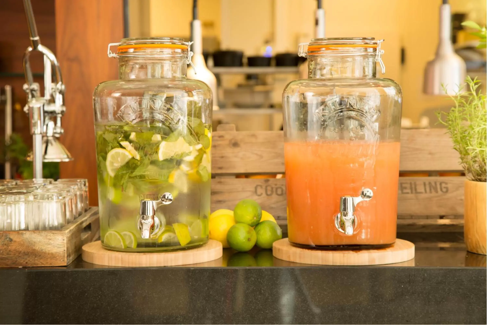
Prompt: What's the range from the camera to the orange rubber seal at (150, 45)?
A: 1.5 m
B: 0.3 m
C: 3.2 m
D: 0.7 m
Response: A

Prompt: depth of the wooden crate at (412, 197)
A: 1.7 m
B: 3.7 m
C: 0.4 m
D: 0.8 m
Response: A

Prompt: Find the depth of the wooden tray at (152, 257).
A: 3.0 m
B: 0.7 m
C: 1.4 m
D: 0.3 m
Response: C

Prompt: Work out how far the clear glass jar at (153, 148) is from the camera's viewpoint.
A: 1.4 m
B: 0.8 m
Response: A

Prompt: Less than 3 m from the camera: is that where the whole lemon at (220, 228) is?
A: Yes
B: No
Response: A

Prompt: Find the distance between the wooden tray at (152, 257) and the wooden crate at (412, 197).
A: 0.4 m
B: 0.6 m
Response: B

